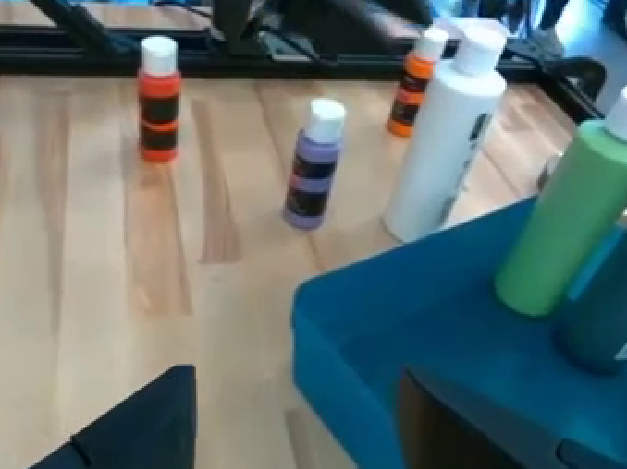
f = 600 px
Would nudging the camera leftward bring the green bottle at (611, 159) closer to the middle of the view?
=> no
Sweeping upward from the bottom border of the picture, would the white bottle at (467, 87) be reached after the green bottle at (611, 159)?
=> yes
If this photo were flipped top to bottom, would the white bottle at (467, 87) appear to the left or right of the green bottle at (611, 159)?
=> left
